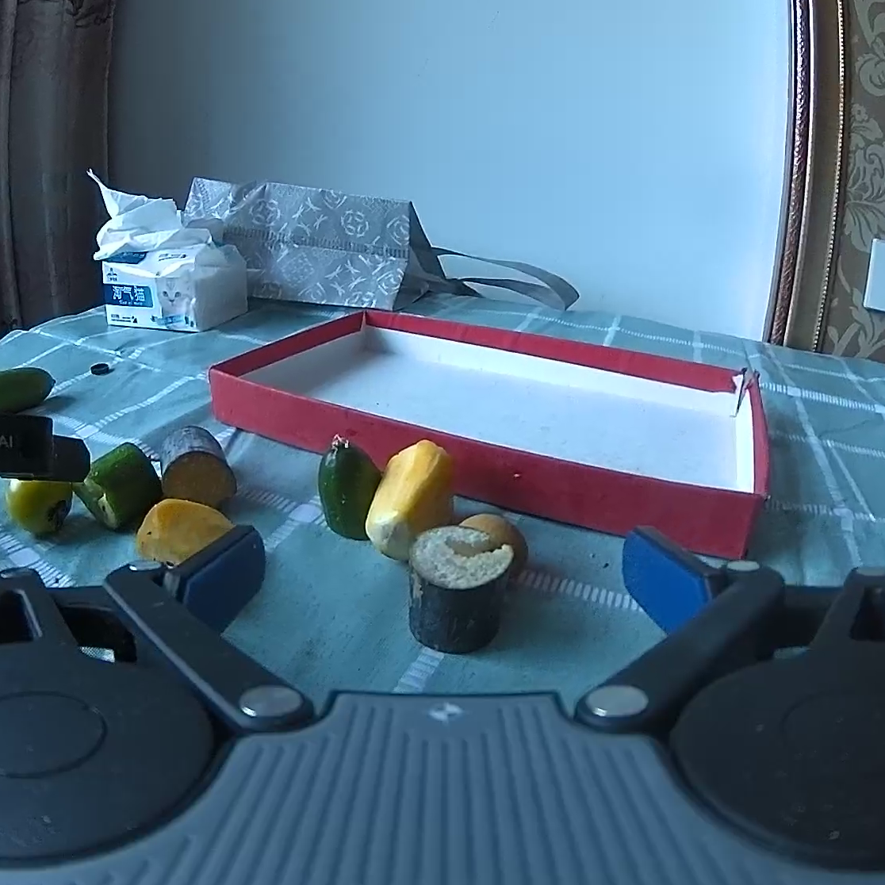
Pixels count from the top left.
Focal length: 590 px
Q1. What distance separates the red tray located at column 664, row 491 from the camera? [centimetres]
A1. approximately 23.7 cm

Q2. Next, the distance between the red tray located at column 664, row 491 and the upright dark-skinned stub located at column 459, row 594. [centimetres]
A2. approximately 10.7 cm

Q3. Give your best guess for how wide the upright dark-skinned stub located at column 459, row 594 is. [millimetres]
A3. approximately 31 mm

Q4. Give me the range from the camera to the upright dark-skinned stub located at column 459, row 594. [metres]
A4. approximately 0.181 m

